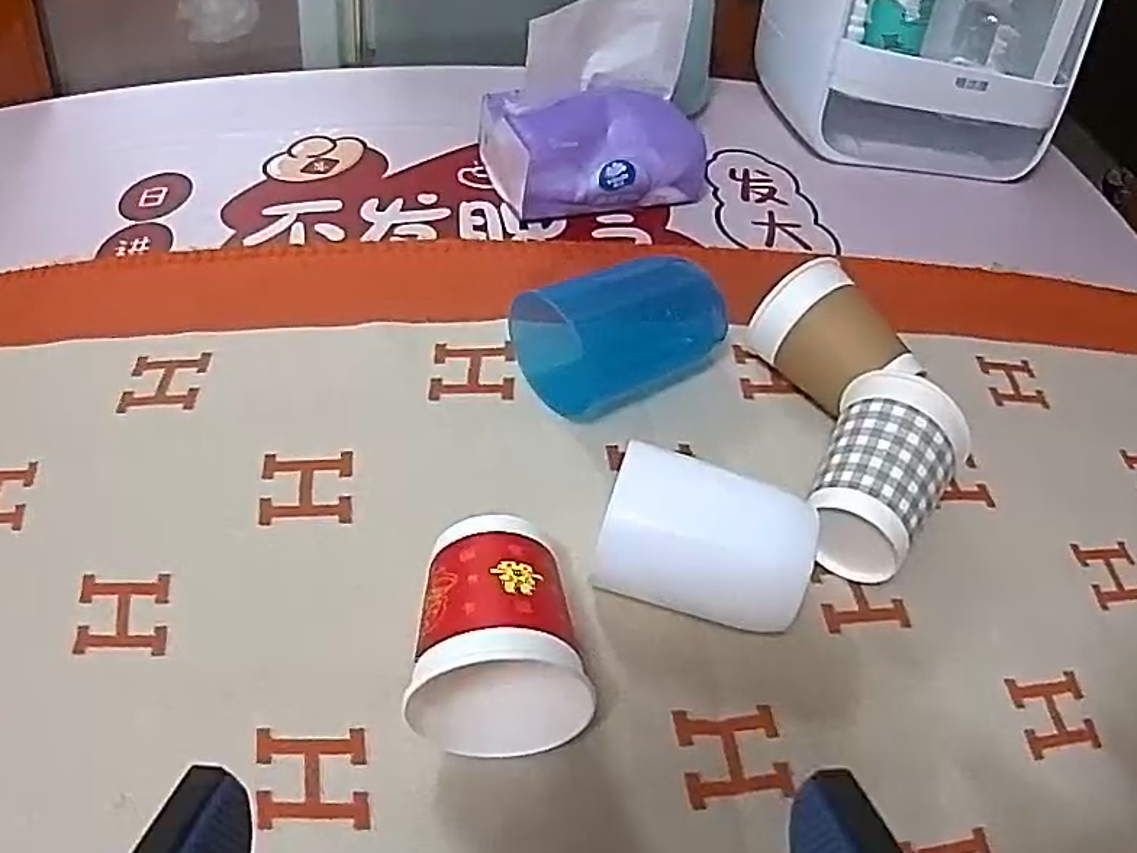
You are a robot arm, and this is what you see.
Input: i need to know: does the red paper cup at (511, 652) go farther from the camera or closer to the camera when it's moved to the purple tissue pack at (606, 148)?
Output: farther
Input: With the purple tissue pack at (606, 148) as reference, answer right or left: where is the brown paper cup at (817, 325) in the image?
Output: right
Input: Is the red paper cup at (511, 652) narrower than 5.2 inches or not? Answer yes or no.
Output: Yes
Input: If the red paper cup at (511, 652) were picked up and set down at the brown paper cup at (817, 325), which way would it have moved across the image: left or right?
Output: right
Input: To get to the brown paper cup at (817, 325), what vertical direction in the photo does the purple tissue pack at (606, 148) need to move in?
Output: down
